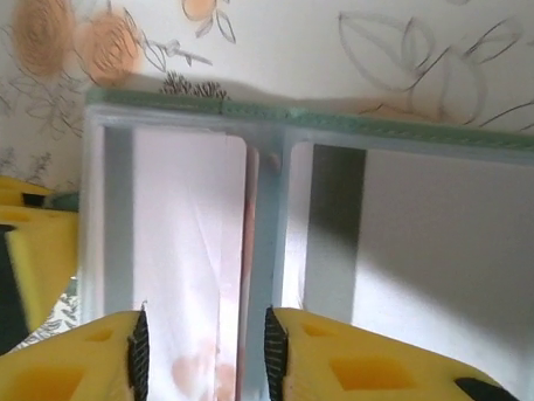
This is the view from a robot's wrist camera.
1. Is 10 cm more than the distance from the fingertips to the card holder at pixel 423,235?
yes
